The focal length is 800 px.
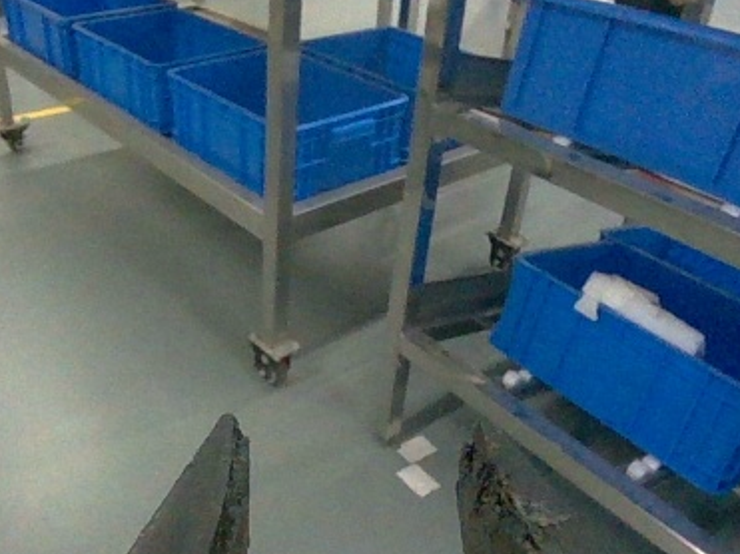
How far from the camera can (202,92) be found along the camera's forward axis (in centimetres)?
157.8

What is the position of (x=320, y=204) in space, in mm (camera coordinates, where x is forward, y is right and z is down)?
(1520, -99, -137)

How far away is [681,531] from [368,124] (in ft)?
2.878

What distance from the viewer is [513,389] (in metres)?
1.333

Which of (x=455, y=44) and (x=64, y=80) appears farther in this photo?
(x=64, y=80)

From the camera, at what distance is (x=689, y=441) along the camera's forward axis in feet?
3.788

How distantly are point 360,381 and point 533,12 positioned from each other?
860 millimetres

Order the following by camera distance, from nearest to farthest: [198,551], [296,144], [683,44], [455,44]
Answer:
[198,551], [683,44], [455,44], [296,144]

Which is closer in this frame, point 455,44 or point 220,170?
point 455,44

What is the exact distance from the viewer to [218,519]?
3.12 inches

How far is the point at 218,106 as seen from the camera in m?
1.549

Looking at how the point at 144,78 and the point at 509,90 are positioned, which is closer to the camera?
the point at 509,90

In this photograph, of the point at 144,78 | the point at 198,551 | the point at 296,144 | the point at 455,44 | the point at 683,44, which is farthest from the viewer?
the point at 144,78

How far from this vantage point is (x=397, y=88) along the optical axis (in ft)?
5.501

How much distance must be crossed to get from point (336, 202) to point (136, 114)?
1.995 feet

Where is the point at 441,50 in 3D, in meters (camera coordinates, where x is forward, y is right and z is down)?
(1.136, 0.097, -0.317)

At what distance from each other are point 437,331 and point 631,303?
1.187ft

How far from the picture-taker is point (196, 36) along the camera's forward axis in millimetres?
2097

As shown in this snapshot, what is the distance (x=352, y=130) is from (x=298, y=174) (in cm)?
14.0

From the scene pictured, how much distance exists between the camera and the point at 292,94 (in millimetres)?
1329

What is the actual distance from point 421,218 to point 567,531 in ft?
3.975

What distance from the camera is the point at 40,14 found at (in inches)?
80.62

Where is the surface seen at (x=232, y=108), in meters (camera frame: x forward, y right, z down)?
(1.513, -0.267, -0.323)
